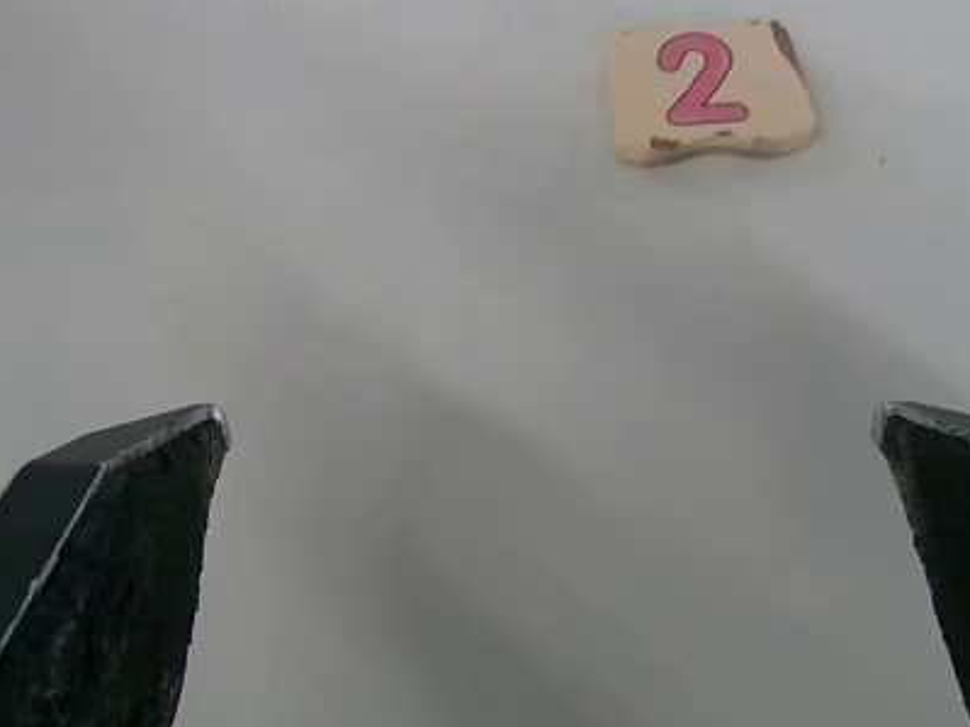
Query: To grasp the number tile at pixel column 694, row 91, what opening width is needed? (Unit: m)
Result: Looks like 0.033 meters.
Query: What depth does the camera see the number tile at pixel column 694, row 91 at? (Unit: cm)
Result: Maybe 16.6 centimeters.
